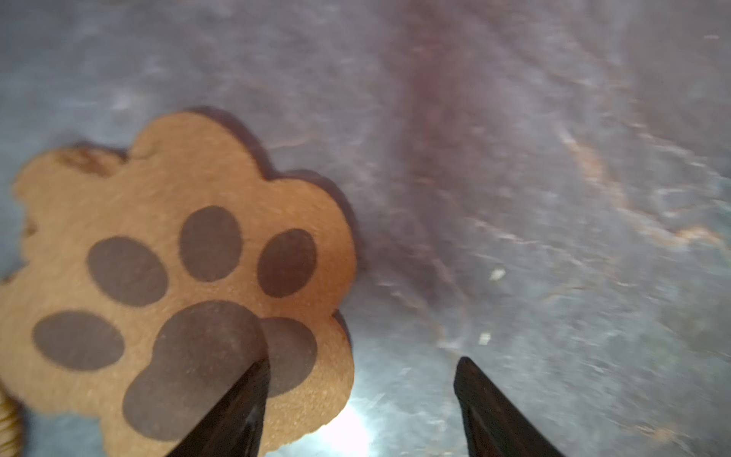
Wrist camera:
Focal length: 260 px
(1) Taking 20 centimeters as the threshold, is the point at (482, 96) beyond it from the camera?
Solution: nope
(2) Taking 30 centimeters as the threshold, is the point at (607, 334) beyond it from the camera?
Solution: nope
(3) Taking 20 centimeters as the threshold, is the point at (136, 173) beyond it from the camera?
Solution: nope
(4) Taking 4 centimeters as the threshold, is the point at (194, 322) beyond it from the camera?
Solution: yep
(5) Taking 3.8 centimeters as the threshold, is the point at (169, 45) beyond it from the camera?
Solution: yep
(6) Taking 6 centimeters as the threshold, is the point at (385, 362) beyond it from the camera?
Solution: yep
